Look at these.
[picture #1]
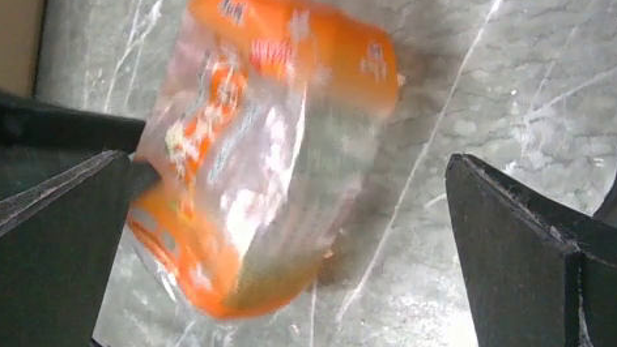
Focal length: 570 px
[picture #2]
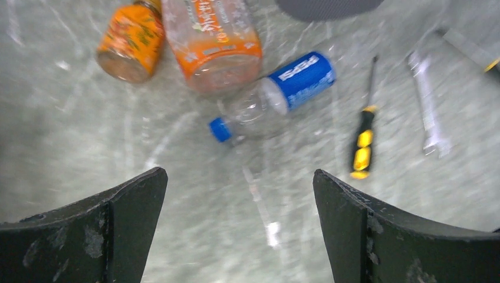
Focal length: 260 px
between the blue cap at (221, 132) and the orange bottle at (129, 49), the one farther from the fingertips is the orange bottle.
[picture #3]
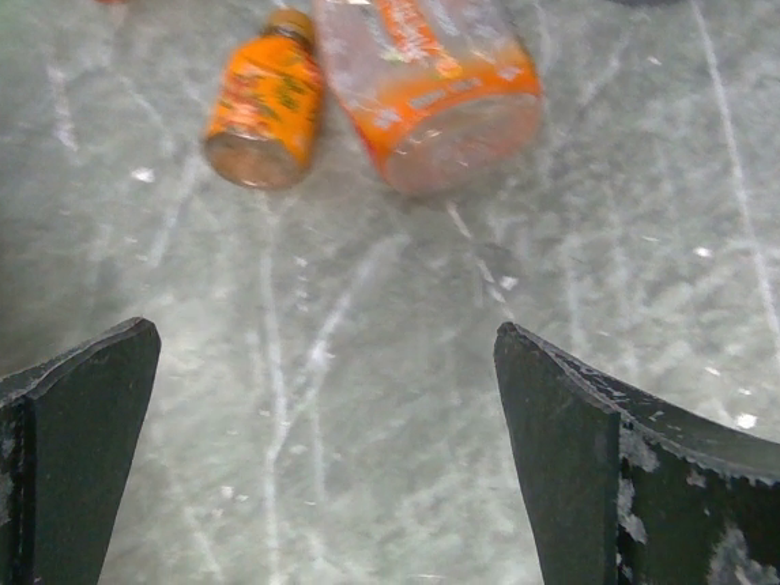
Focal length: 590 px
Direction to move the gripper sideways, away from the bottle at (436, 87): left.
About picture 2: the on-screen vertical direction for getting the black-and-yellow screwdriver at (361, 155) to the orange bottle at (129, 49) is up
